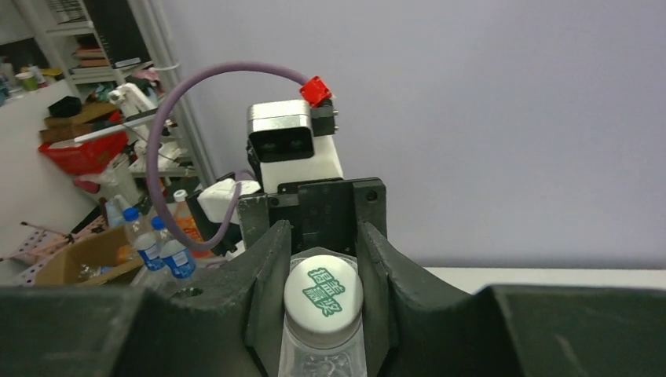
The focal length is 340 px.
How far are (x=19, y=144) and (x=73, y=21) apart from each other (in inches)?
40.99

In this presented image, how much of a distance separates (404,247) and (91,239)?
4.091ft

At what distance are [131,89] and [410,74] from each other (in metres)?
1.080

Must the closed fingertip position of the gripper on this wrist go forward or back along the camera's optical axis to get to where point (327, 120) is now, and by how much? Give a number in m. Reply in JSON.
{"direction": "forward", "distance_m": 0.080}

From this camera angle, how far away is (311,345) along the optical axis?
12.0 centimetres

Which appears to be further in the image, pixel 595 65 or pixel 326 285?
pixel 595 65

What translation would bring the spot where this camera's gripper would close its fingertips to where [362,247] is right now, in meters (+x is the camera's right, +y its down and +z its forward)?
(0.015, 0.004, -0.022)

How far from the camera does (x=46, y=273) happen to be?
120.8 cm

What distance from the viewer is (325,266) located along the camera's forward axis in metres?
0.127

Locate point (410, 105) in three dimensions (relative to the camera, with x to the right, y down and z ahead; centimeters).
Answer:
(14.5, -15.0, 61.9)

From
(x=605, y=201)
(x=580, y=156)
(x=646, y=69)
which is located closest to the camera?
(x=646, y=69)

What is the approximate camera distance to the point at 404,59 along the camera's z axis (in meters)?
0.575

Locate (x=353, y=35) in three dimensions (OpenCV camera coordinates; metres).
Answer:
(0.039, -0.252, 0.563)

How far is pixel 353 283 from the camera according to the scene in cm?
12.3

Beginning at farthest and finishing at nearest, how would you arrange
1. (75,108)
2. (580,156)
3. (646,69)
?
1. (75,108)
2. (580,156)
3. (646,69)

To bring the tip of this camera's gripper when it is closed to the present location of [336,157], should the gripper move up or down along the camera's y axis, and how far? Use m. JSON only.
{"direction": "up", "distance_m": 0.041}

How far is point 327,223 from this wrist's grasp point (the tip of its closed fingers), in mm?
94

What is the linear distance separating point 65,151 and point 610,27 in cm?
273.4

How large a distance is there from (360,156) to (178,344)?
0.659 meters

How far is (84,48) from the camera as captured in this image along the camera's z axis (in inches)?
100.41

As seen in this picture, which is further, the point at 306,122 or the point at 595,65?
the point at 595,65

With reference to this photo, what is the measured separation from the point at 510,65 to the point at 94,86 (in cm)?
299.6

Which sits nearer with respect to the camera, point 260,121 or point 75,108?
point 260,121

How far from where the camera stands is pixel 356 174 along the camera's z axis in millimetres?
721

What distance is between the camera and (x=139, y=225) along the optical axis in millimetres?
801

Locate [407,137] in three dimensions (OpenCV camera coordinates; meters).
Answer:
(0.147, -0.098, 0.656)

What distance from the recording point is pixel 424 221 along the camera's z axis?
30.41 inches
